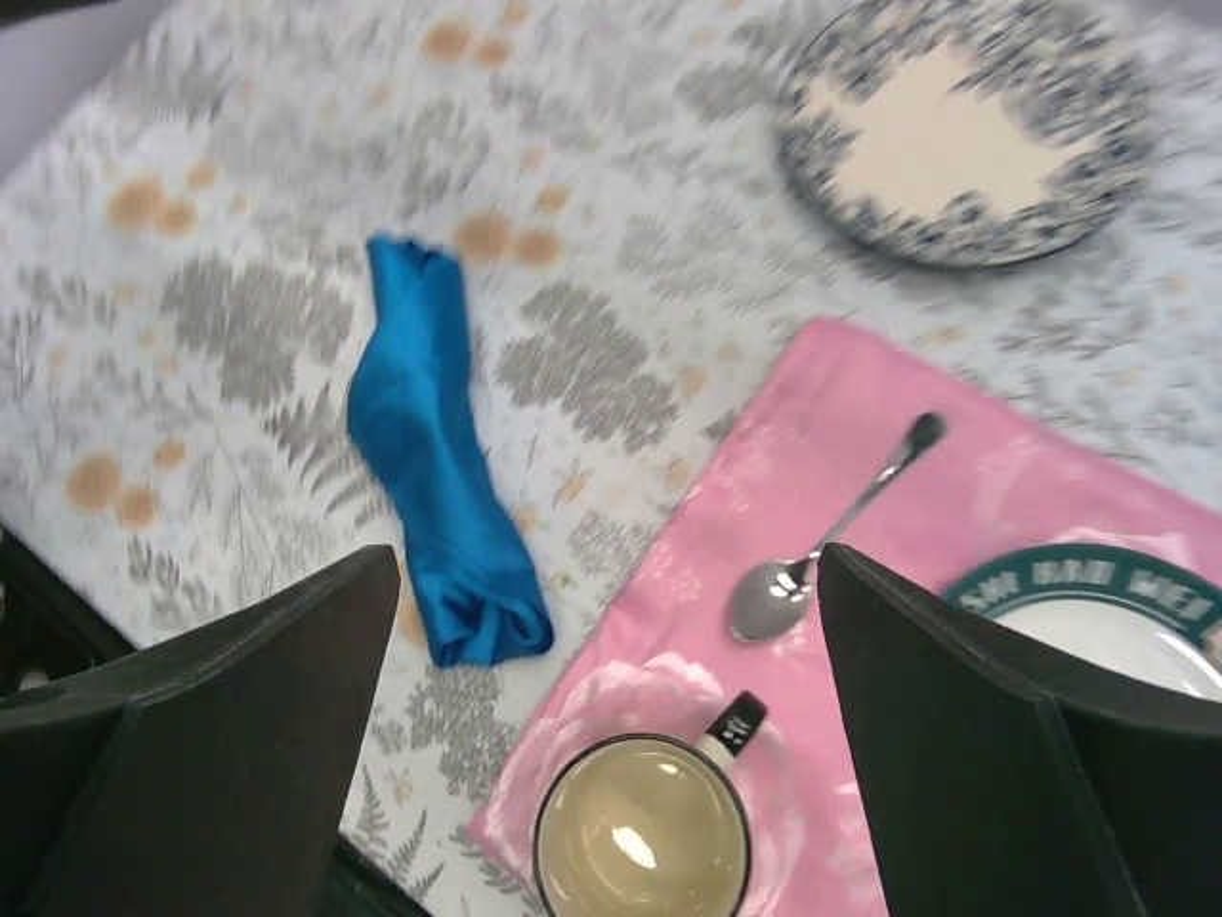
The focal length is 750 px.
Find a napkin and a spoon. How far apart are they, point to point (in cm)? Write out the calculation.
Napkin: pixel (409, 400), depth ~ 42.5 cm
Spoon: pixel (770, 600), depth ~ 39.7 cm
Difference in the image plane ~ 22.6 cm
Depth difference = 42.5 - 39.7 = 2.8 cm
Straight-line distance = sqrt(difference in the image plane**2 + depth difference**2) = sqrt(22.6**2 + 2.8**2) = 22.8 cm
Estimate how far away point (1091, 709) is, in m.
0.069
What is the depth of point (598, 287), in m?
0.482
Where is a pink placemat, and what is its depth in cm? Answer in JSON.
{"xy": [1003, 486], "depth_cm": 40.5}
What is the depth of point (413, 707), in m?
0.419
